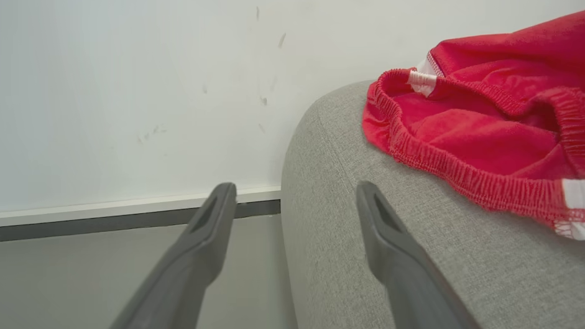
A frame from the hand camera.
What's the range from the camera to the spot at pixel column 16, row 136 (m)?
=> The depth is 0.481 meters.
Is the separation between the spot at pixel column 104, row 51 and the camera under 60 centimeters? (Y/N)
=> Y.
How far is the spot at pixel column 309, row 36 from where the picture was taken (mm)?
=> The camera is 449 millimeters from the spot at pixel column 309, row 36.
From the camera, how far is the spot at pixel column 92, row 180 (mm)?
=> Approximately 539 millimeters.
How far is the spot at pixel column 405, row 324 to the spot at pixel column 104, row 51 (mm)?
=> roughly 498 millimeters
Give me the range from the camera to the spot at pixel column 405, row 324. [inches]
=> 2.7 inches.
